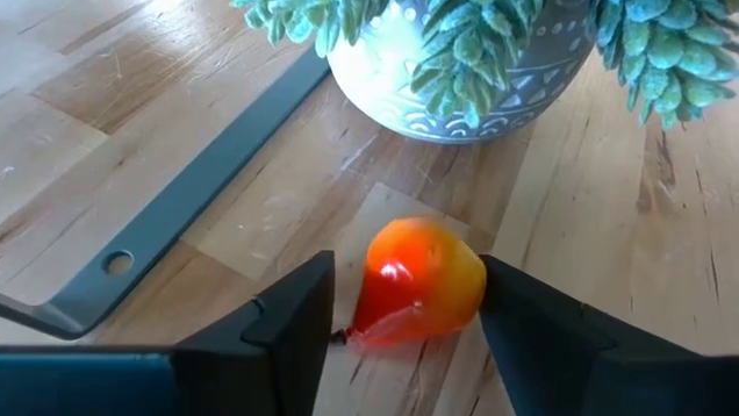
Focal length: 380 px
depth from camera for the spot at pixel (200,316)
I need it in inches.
4.0 in
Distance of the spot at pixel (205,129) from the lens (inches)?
5.3 in
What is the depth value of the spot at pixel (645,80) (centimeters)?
7.5 cm
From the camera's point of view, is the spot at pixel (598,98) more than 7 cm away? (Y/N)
Y
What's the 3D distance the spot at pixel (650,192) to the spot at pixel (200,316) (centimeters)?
16.0 cm
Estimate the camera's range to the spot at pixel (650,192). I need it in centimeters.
14.0 cm
